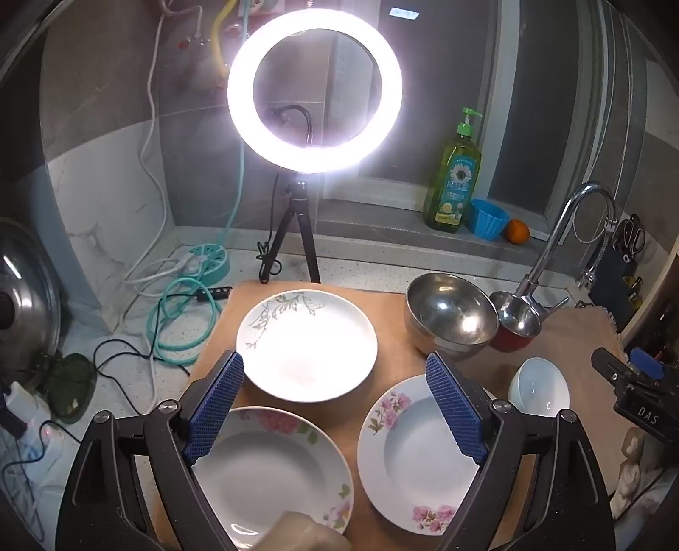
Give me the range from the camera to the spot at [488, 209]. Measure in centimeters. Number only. 57.2
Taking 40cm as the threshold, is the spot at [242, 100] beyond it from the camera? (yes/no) no
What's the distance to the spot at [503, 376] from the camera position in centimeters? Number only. 31.9
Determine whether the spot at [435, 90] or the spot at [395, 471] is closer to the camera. spot at [395, 471]
